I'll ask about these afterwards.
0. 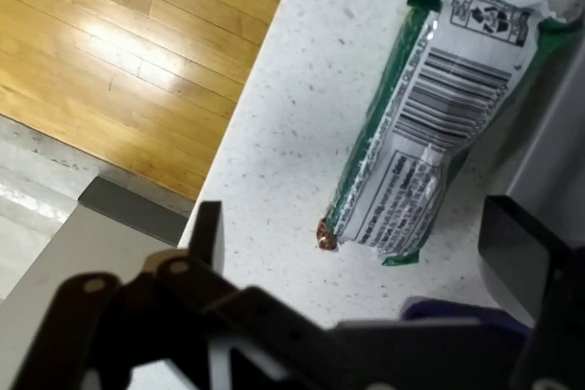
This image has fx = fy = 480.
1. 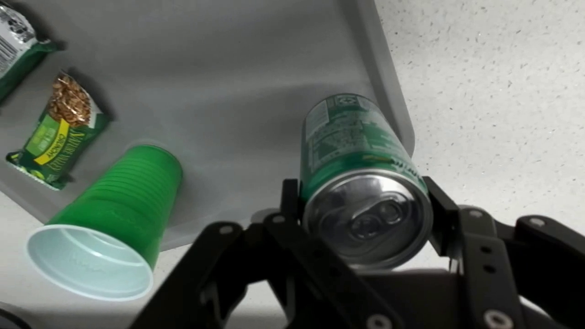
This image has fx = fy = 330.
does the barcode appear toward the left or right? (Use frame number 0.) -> right
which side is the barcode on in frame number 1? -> left
